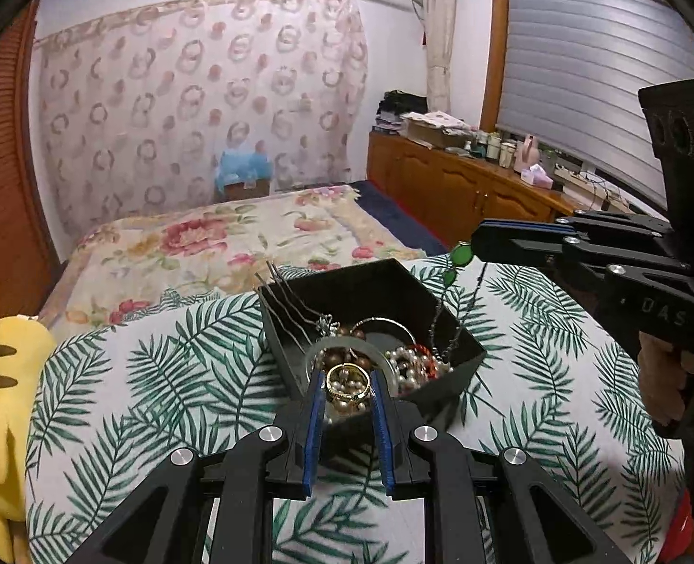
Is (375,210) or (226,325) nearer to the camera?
(226,325)

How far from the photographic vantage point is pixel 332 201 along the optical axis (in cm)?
131.0

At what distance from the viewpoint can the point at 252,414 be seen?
0.191m

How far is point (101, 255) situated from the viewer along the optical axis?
0.796 m

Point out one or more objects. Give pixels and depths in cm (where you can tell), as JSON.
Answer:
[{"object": "black box", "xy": [449, 357], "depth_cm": 21.7}, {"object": "green-beaded necklace", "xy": [461, 257]}, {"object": "gold ring", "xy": [347, 383]}, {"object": "palm-leaf cloth", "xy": [158, 386], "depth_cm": 19.7}]

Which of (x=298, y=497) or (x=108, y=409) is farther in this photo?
(x=108, y=409)

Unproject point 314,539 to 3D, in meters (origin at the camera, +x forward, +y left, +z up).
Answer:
(0.123, 0.020, -0.151)

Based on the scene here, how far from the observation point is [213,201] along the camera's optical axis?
182.8 centimetres

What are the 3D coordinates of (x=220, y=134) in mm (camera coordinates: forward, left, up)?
(1637, 826, 985)

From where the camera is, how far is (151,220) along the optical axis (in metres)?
1.068

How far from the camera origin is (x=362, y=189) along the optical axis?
4.754ft

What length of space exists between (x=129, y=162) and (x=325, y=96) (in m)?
1.387

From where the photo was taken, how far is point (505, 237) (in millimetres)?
121

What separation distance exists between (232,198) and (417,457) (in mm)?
1835

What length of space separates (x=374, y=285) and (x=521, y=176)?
1396 millimetres

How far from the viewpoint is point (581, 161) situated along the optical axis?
1.181 m

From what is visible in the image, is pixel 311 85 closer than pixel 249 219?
No

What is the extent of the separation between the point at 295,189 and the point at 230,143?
1.942 ft
